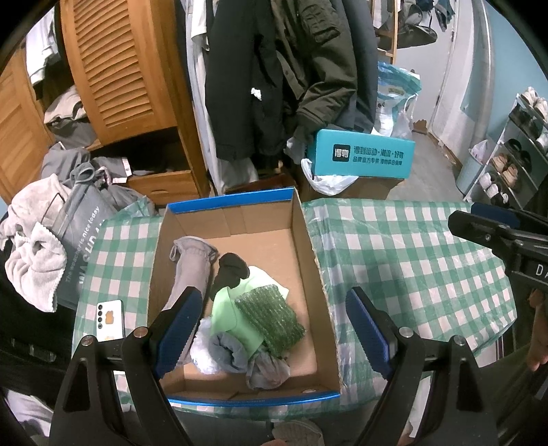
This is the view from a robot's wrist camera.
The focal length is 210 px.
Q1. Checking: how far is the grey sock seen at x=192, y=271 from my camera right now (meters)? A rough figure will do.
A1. 0.29 metres.

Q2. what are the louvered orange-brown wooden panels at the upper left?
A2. They look like slatted wooden closet doors.

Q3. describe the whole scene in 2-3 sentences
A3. A cardboard box with blue edges sits on a green and white checked cloth, with several crumpled fabric items inside it. Dark jackets hang behind it near a louvered wooden door, and a bright blue box sits at the back. Shoes are on a rack at the right, and more clothes and a grey bag are piled on the left.

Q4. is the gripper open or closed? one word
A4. Open

